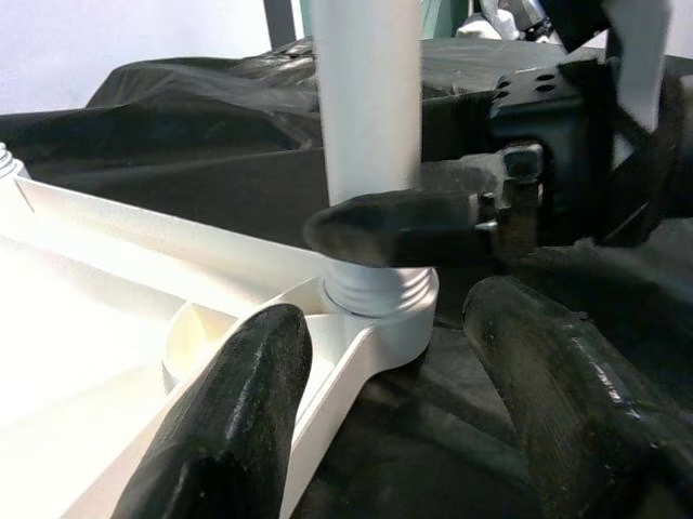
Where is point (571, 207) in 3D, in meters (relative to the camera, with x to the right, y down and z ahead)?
(0.071, -0.016, 0.140)

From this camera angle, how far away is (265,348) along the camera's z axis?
3.01 inches

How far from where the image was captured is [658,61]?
0.113 m

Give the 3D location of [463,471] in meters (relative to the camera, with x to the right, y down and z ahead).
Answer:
(0.044, 0.083, 0.169)

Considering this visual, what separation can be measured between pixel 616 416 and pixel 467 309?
1.85 inches

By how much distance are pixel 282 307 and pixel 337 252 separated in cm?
6.6

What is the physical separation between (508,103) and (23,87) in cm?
52.9

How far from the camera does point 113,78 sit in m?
0.496

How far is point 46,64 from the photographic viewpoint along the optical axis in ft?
1.561

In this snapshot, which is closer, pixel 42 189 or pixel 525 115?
pixel 525 115

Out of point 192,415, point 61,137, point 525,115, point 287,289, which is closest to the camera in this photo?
point 192,415

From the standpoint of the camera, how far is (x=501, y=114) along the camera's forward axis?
144 millimetres

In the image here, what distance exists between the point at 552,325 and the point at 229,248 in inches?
7.64

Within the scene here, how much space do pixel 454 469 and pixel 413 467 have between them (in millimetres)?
16

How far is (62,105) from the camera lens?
1.640 feet

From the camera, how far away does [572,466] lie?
2.47 inches

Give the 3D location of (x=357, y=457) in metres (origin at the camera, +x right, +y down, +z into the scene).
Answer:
(0.003, 0.081, 0.176)

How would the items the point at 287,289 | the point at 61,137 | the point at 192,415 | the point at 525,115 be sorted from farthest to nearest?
the point at 61,137 > the point at 287,289 > the point at 525,115 > the point at 192,415

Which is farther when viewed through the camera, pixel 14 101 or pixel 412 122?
pixel 14 101

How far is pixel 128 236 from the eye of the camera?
27.8 cm

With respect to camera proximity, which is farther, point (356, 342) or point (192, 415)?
point (356, 342)

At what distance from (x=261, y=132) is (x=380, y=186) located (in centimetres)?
28.6

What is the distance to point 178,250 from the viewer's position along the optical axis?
0.259 m
